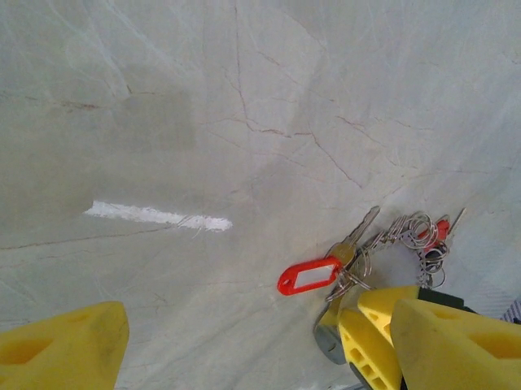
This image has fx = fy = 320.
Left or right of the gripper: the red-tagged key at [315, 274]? right
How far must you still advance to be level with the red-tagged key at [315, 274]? around 90 mm
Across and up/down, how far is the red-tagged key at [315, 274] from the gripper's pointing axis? right 37 mm and down 60 mm
